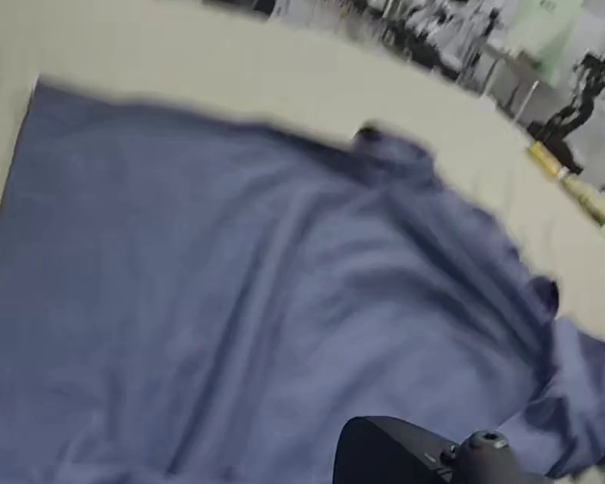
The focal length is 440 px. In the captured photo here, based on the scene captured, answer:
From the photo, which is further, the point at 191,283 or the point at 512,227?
the point at 512,227

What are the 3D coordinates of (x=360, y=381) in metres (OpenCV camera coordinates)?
(0.042, 0.089, 0.278)

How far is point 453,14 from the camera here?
15.230ft

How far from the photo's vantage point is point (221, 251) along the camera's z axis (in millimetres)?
301

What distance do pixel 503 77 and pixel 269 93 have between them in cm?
625.6

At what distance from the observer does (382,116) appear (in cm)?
71.9

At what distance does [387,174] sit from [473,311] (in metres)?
0.178

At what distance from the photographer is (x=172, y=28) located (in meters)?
0.674

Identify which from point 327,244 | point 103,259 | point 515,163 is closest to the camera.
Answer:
point 103,259

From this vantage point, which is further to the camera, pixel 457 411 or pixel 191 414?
pixel 457 411

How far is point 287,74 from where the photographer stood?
688mm

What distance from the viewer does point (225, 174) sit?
1.216ft

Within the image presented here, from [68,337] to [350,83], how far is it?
731 mm

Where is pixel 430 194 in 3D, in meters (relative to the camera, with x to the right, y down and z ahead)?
(0.147, -0.051, 0.492)

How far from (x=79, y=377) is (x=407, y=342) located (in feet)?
0.755

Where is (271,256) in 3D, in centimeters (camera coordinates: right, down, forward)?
(-2.2, 1.1, 31.7)

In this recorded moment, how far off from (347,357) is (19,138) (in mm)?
297

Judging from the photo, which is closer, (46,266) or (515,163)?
(46,266)

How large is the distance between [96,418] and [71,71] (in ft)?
1.287

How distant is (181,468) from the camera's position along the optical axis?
0.188 meters

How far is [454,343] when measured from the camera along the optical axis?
0.345m

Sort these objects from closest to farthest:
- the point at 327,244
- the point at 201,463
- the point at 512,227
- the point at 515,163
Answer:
1. the point at 201,463
2. the point at 327,244
3. the point at 512,227
4. the point at 515,163

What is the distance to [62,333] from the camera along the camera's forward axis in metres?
0.201
